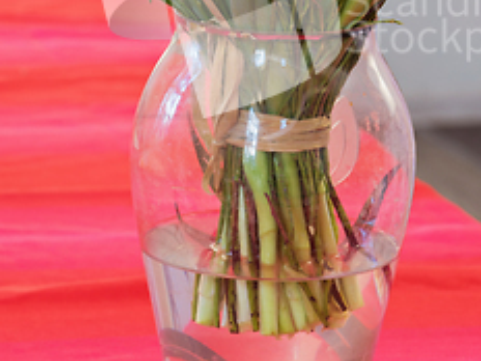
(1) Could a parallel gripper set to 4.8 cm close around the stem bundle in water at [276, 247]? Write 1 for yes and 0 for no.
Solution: 0
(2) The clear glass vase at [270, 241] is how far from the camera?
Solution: Approx. 94.8 cm
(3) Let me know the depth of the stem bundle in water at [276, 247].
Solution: Approx. 94.7 cm
